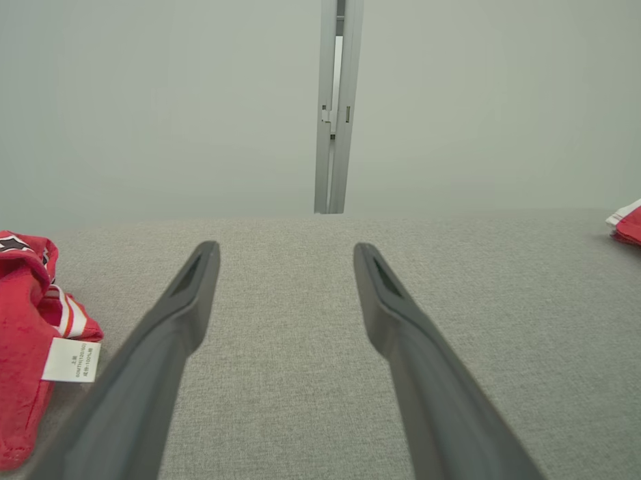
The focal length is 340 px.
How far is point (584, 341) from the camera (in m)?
0.28
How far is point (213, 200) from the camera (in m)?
0.83
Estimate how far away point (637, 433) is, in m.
0.21
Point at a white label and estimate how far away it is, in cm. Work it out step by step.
Location: (74, 356)
Endpoints: (47, 358), (96, 365)
Apparent size = sqrt((96 - 47)^2 + (365 - 358)^2) = 49 px
Physical size ≈ 3.0 cm
Distance = focal length * physical size / apparent size = 340 * 3.0 / 49 = 20.8 cm
